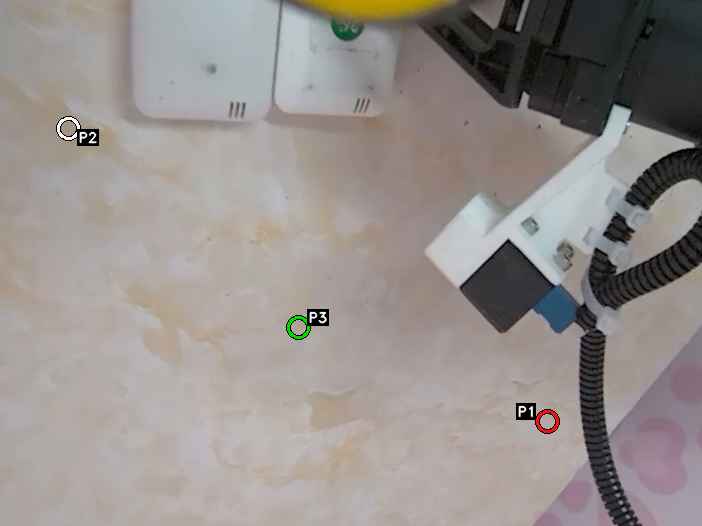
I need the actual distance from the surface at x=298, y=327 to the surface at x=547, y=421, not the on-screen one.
23.6 cm
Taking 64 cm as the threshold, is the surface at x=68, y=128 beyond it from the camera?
No
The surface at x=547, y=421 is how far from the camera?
48.2 cm
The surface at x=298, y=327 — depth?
35.0 cm
